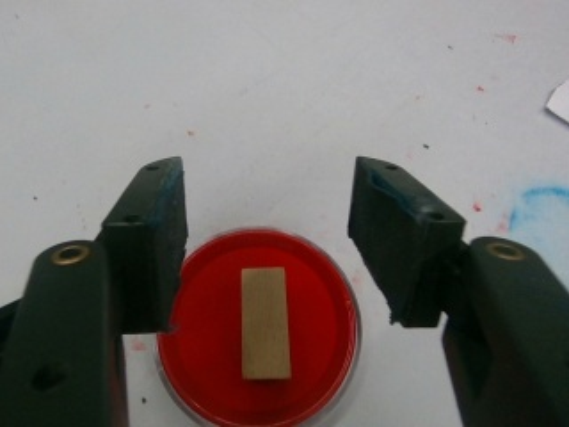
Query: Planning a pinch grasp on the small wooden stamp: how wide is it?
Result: 0.6 inches or so.
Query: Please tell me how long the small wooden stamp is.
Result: It comes to about 1.4 inches.
